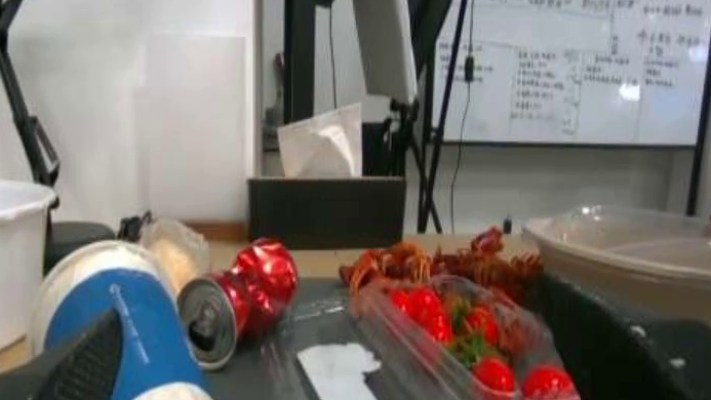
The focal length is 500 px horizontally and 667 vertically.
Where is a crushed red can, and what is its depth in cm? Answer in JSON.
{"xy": [229, 306], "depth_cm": 36.3}
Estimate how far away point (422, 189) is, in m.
2.179
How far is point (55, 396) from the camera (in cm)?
8.6
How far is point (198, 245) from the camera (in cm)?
49.3
